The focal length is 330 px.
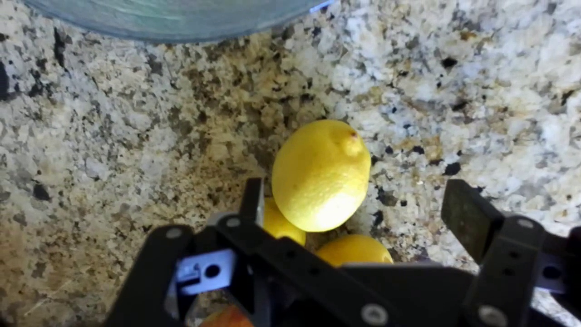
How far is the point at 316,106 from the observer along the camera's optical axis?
0.765 feet

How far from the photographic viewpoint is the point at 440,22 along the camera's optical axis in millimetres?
206

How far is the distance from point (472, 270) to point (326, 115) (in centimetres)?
15.8

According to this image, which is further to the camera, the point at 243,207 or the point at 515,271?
the point at 243,207

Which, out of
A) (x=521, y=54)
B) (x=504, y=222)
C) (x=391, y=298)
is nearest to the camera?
(x=391, y=298)

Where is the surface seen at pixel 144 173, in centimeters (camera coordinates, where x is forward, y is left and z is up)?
(27.1, 12.1, -0.7)

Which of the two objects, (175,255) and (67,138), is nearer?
(175,255)

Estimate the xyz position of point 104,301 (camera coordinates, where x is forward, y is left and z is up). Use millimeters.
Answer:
(317, 179, -130)

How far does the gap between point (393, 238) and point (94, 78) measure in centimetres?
25.9

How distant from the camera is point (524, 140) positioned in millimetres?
217

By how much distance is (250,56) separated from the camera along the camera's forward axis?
23.1cm

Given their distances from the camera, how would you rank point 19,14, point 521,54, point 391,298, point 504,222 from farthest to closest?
point 19,14
point 521,54
point 504,222
point 391,298

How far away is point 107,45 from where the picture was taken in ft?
0.81

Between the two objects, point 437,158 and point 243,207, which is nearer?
point 243,207

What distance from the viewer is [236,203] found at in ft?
0.87

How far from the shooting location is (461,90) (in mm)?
215

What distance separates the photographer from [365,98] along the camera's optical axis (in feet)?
0.74

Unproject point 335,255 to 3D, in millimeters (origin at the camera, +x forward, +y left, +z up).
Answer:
(219, -28, -60)

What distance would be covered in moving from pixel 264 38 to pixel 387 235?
0.17m

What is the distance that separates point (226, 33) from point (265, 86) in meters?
0.10

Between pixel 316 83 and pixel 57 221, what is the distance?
261 mm

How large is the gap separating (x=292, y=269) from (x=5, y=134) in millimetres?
319

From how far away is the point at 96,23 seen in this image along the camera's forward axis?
0.14 meters
